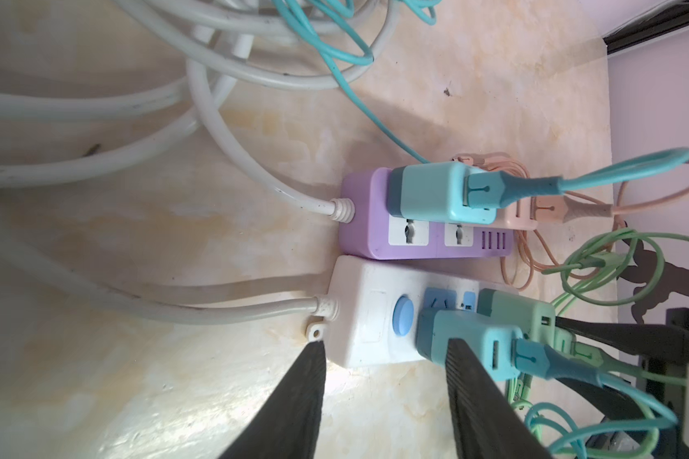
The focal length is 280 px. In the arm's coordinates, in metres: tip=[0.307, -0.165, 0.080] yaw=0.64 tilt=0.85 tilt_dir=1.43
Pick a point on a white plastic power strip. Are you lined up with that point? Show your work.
White plastic power strip: at (352, 307)
Spot straight below the gripper: (305, 315)
Offset right in the image ~ 0.020 m
Offset up in the image ~ 0.003 m
Image right, in the arm's axes = (cos(yaw), sin(yaw)) = (cos(0.64), sin(0.64)) = (0.802, 0.597)
Image up, in the arm's axes = (-sin(yaw), cos(yaw)) = (-0.597, 0.802)
Move = offset right * image right + offset up * image up = 0.020 * (0.802, 0.597) + 0.003 * (-0.597, 0.802) = (0.014, 0.014) m
New position = tip + move = (0.307, -0.165) + (0.014, 0.014) = (0.321, -0.151) m
Distance to move = sqrt(0.014**2 + 0.014**2) = 0.01980 m
Lined up (within 0.02 m)? 0.01980 < 0.02, so yes
